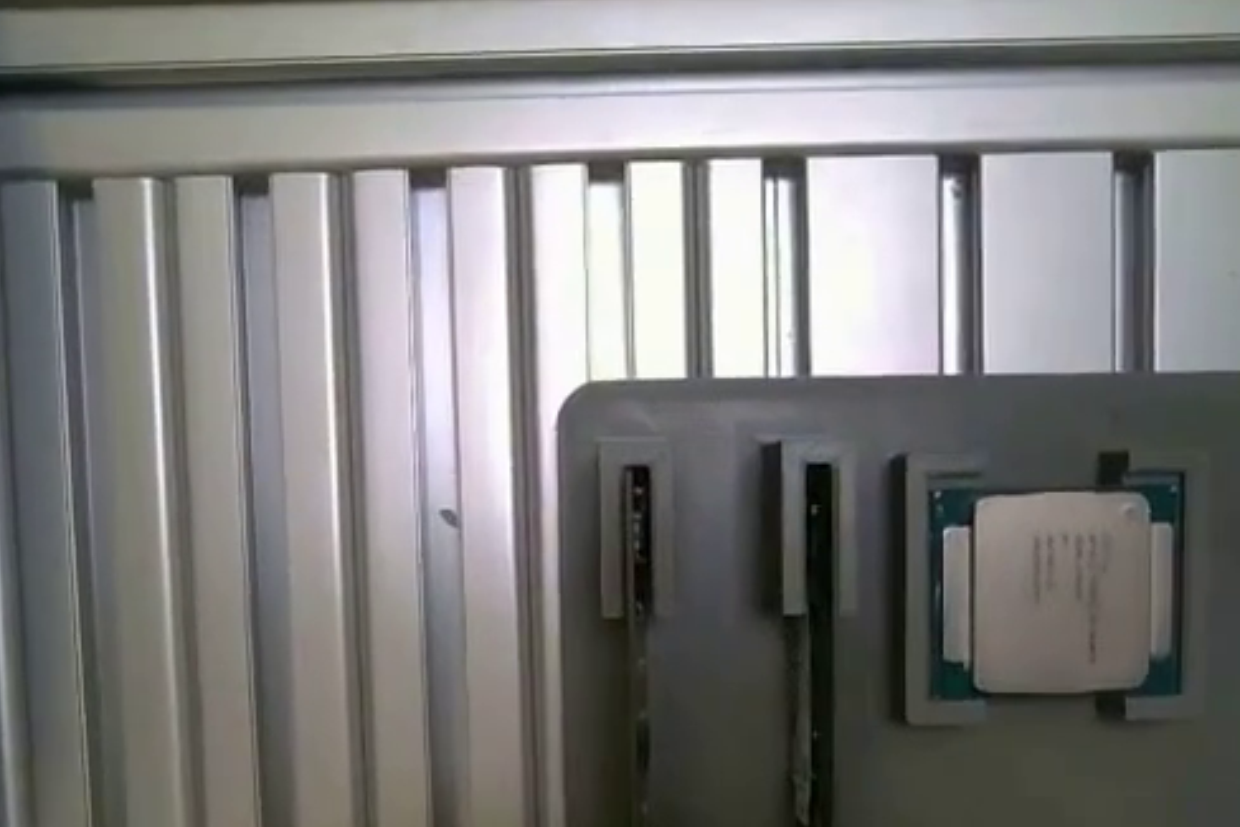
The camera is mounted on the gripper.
1. Is the square silver processor chip too wide relative to a 2 cm gripper opening? Yes or no?
Yes
2. What camera-frame translation would place the grey parts holder at (1063, 825) exactly where the square silver processor chip at (1058, 559) is (left/right, up/down, forward/back)? Use cm.
Left 1 cm, up 6 cm, back 2 cm
